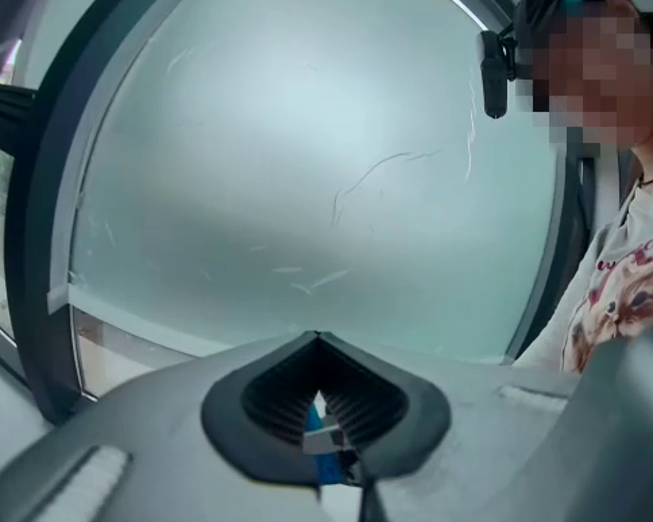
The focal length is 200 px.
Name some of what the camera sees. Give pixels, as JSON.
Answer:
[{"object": "glass", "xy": [285, 154]}]

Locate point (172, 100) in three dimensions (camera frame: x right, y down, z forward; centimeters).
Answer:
(-26.0, -26.0, 21.9)

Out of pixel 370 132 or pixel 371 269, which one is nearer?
pixel 370 132

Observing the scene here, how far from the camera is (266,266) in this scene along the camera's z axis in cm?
35.3

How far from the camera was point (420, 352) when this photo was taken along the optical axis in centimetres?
55.7

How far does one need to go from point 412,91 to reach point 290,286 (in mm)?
502

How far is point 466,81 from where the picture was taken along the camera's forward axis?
380mm

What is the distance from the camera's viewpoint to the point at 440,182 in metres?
0.42

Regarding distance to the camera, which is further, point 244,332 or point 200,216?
point 244,332

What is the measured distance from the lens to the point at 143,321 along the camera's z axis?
31.1 centimetres

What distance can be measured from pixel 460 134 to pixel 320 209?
1.433 ft

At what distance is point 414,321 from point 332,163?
0.44 metres

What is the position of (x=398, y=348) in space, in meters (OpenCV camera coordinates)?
(0.191, 0.236, 0.518)

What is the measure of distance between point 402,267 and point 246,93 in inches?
18.40

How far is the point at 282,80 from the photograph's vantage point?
0.27 m

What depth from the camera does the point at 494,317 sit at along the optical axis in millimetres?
679

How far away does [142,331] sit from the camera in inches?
12.36

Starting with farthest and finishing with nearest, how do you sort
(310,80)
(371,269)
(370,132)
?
(371,269) → (370,132) → (310,80)
